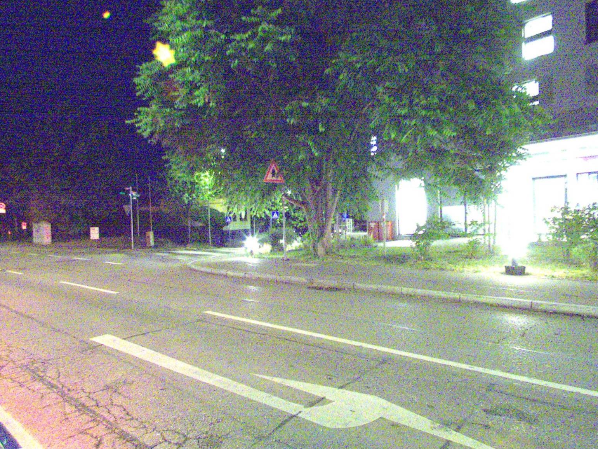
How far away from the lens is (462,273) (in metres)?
9.07

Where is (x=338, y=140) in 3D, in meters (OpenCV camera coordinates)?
(1.01, -2.12, 10.14)

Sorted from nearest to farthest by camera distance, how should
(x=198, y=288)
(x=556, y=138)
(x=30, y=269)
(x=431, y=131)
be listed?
(x=431, y=131) → (x=198, y=288) → (x=30, y=269) → (x=556, y=138)

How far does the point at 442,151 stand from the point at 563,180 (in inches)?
389

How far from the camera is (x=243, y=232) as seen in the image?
47.8 meters

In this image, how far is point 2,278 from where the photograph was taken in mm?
11108

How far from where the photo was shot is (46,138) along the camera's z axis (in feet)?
96.4

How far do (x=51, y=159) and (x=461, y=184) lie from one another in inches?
1177

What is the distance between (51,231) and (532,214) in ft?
106

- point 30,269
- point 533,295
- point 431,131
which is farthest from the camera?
point 30,269

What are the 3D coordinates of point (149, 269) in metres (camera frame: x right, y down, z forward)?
(-5.08, 1.47, 13.07)

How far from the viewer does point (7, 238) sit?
1452 inches

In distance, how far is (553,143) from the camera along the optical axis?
16.5 m

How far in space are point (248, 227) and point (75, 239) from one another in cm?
2250

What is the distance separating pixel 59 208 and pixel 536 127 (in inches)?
1165

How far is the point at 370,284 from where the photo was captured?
819 centimetres

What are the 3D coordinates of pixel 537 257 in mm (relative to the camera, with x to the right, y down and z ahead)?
(6914, 941, 11394)

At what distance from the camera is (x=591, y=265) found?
9.65m

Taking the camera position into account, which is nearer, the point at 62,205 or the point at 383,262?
the point at 383,262

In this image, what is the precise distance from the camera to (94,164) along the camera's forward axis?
31.8 metres

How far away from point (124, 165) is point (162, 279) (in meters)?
24.7

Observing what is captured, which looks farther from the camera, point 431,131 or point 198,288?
point 198,288

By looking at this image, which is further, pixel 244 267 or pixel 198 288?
pixel 244 267
